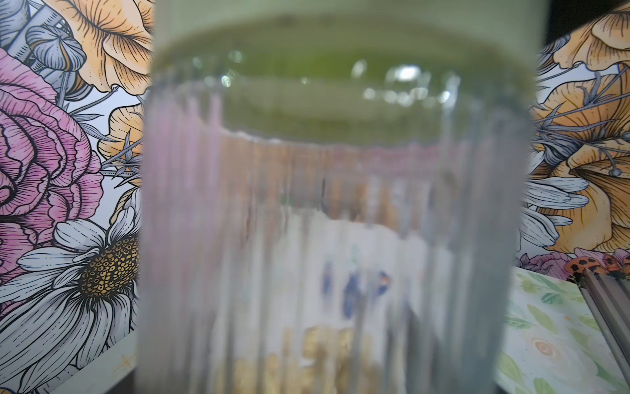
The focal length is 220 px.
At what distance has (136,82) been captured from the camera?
0.366m

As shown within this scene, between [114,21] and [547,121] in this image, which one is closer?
[114,21]

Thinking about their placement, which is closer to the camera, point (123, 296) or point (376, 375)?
point (376, 375)

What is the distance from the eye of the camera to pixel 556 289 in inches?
18.09

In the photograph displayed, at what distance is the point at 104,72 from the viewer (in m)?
0.332

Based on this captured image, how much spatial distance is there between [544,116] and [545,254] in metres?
0.308

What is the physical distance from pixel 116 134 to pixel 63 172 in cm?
8.4

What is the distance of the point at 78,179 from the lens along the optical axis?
32.6 cm

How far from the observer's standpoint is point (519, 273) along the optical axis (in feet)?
1.640

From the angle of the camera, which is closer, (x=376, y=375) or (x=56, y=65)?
(x=376, y=375)

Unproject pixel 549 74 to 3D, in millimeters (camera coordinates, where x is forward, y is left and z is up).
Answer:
(446, -489, 220)

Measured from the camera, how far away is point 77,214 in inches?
13.04

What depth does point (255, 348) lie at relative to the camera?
68mm

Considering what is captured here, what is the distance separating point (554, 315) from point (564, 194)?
0.800ft

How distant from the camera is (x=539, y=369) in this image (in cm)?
33.3

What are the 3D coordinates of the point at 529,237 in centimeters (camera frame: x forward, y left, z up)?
(53.9, -54.1, -10.8)

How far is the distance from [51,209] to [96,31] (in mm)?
247

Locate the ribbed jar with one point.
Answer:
(324, 238)
